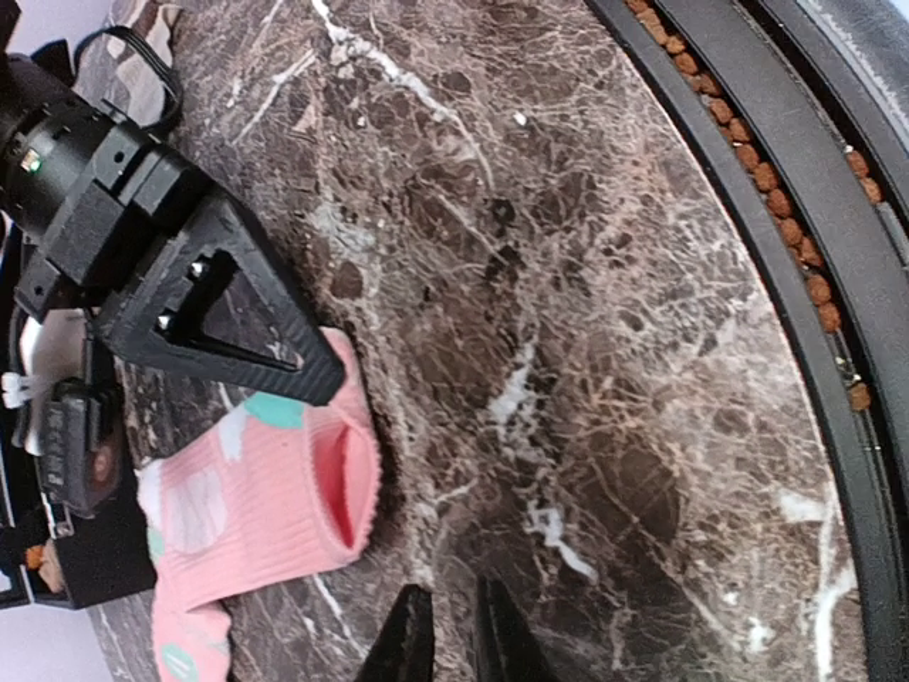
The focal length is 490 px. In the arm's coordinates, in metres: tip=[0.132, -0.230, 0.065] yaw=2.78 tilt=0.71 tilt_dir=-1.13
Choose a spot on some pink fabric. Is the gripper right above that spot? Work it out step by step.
Pink fabric: at (266, 503)
Where the gripper would land: (551, 525)
Error right in the image ≈ -0.122 m
Error up in the image ≈ -0.009 m (measured in the arm's xy plane; from this camera angle, the point appears above the landing spot)
Image right, in the arm's axes = (cos(yaw), sin(yaw)) = (cos(2.78), sin(2.78)) = (-0.935, 0.354)
Image up, in the arm's axes = (-sin(yaw), cos(yaw)) = (-0.354, -0.935)
Move = error right × image right + error up × image up = -0.122 × (-0.935, 0.354) + (-0.009) × (-0.354, -0.935) = (0.117, -0.035) m
Goal = tip + move = (0.132, -0.230) + (0.117, -0.035) = (0.249, -0.265) m
Distance to move = √(0.117² + (-0.035)²) = 0.122 m
Lined up (within 0.02 m)? 0.122 ≥ 0.02, so no
